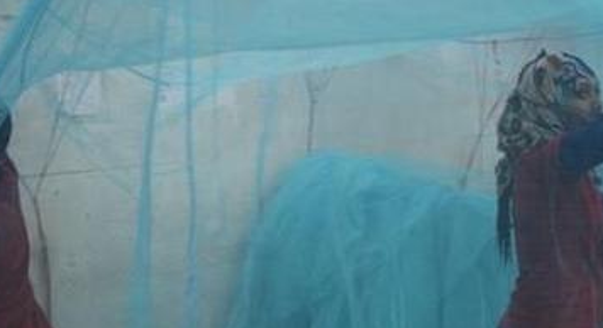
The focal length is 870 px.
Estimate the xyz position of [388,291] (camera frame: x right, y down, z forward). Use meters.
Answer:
(0.33, 0.47, 3.22)

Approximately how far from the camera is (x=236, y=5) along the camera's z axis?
1838mm

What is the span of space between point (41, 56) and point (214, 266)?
1.17 meters

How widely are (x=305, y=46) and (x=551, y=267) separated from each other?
77cm

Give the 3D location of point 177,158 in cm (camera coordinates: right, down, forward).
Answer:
(-28, -1, 196)

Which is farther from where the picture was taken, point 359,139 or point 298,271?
point 298,271

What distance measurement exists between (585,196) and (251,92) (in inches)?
48.3

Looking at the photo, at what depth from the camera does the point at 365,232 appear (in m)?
3.44

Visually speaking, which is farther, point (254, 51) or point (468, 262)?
point (468, 262)

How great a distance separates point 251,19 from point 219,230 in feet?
3.49

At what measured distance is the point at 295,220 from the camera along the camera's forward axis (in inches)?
139

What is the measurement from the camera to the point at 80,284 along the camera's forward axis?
7.27 ft

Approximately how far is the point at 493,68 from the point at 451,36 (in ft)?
1.37

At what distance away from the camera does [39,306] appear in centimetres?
205

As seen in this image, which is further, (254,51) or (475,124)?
(475,124)

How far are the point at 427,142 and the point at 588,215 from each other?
0.90 m

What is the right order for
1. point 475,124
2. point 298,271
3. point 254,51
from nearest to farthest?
point 254,51 → point 475,124 → point 298,271

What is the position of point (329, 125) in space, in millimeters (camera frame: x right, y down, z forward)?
(98, -131, 2956)

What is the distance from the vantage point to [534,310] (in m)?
1.95

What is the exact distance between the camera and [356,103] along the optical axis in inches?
110

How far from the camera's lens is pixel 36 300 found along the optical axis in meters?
2.05

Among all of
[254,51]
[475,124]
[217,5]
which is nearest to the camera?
[217,5]

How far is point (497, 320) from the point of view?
93.1 inches
